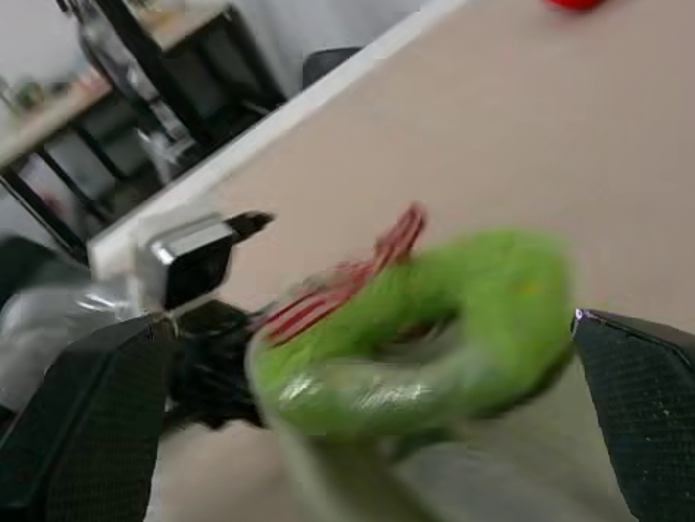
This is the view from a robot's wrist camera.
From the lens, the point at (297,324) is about 0.213 m away.
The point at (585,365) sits 0.101 m from the camera.
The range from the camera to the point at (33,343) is 0.311 m.
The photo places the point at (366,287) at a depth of 0.214 m.
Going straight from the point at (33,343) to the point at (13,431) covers 0.286 m.
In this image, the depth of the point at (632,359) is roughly 0.085 m.
